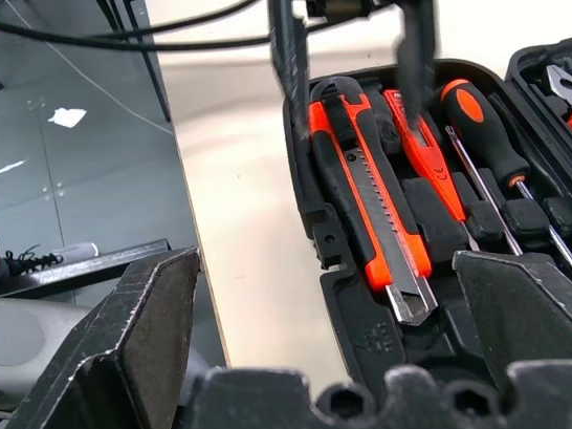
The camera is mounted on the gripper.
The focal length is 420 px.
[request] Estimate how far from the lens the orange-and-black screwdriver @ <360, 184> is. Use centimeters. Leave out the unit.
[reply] 21.1
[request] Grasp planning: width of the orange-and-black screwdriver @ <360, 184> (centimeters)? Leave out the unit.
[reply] 3.4
